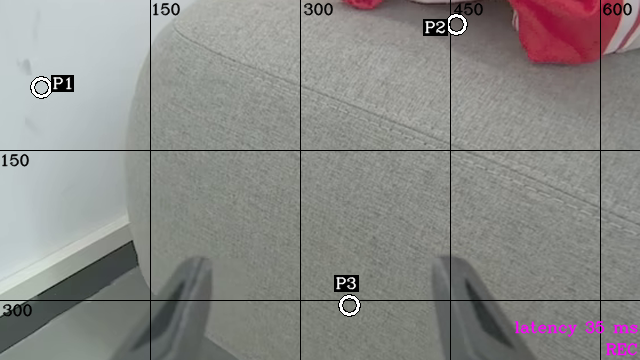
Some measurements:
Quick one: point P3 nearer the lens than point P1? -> Yes.
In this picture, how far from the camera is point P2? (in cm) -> It's about 33 centimeters away.
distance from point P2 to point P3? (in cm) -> That's roughly 17 centimeters.
